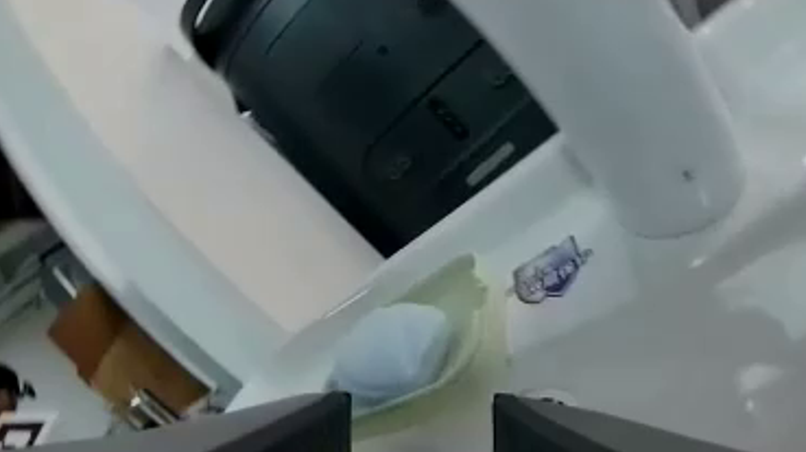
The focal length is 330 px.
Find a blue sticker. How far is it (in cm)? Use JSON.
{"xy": [553, 269], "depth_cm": 13.9}
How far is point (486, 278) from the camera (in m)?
0.17
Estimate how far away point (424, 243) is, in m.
0.22
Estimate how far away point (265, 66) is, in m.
0.51
